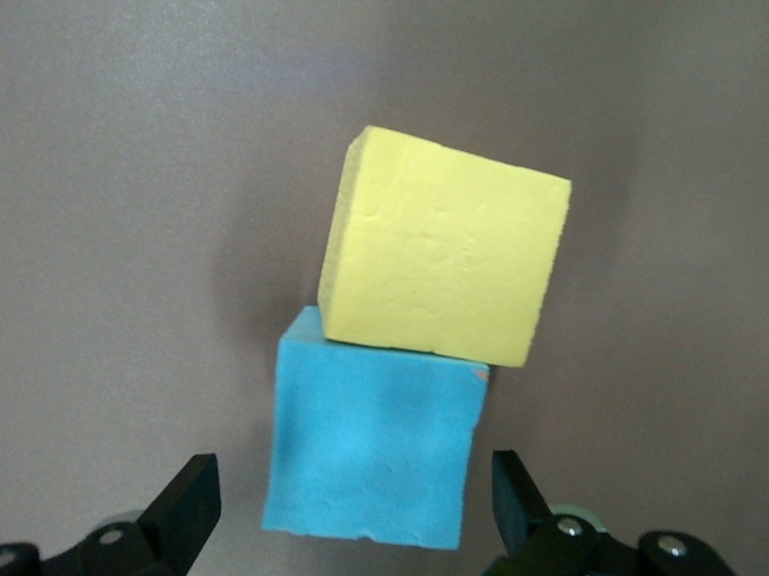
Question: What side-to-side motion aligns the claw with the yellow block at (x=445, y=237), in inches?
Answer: right 1.1 inches

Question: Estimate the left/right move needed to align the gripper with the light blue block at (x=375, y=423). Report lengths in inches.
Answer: right 0.3 inches

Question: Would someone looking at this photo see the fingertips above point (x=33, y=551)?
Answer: yes

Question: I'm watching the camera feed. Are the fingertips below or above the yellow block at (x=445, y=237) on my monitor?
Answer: below

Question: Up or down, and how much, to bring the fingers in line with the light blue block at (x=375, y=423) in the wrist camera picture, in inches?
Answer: up 1.0 inches

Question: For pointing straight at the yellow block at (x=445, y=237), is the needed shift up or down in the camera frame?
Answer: up

